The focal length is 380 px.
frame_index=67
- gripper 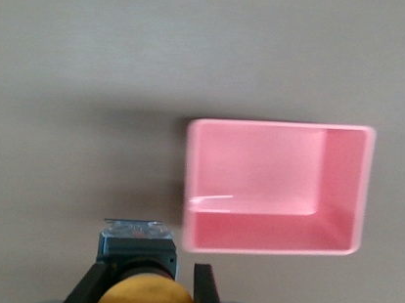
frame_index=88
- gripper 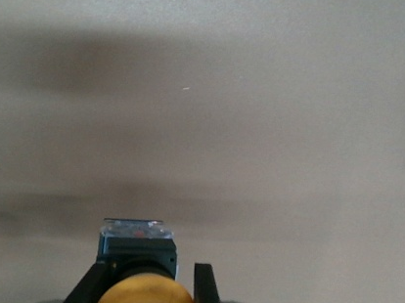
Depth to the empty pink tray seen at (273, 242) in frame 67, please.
33.3 cm

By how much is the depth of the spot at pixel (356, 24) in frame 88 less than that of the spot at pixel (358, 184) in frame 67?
10.3 cm

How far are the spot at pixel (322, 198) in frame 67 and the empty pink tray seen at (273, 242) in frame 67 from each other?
8.7 cm

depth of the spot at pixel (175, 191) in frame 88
24.5 cm

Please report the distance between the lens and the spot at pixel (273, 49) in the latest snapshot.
22.8 cm

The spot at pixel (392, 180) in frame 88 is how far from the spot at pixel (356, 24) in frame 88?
11.4 cm

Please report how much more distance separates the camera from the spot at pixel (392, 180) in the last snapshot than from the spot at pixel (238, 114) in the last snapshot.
3.9 cm

